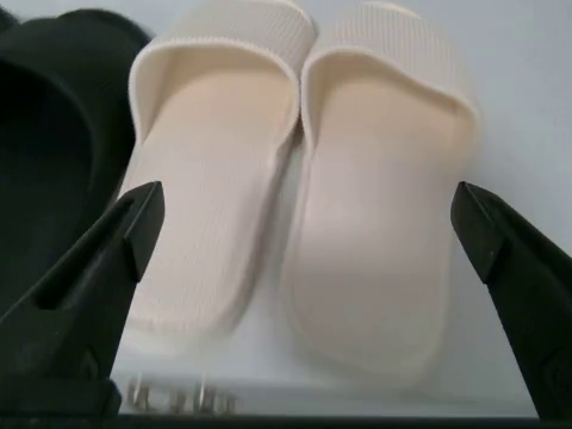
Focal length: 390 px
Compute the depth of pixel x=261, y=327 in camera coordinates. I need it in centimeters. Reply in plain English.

Pixel x=261, y=327 appears at a camera distance of 21.0 cm.

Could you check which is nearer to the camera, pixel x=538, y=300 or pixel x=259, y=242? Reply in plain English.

Depth-wise, of pixel x=538, y=300 and pixel x=259, y=242, the nearer is pixel x=538, y=300.

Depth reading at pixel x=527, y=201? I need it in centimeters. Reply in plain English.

In this image, the depth of pixel x=527, y=201 is roughly 25.8 cm.

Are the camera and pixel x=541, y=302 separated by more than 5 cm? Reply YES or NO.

YES.

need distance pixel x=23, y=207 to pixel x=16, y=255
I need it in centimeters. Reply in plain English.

distance from pixel x=23, y=207 to pixel x=16, y=255 is roughly 2.9 cm

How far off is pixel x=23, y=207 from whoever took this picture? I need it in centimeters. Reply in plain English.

From where the picture was taken, pixel x=23, y=207 is about 21.7 cm away.

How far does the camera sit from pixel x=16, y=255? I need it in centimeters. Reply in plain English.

Seen from the camera, pixel x=16, y=255 lies at a depth of 20.3 cm.

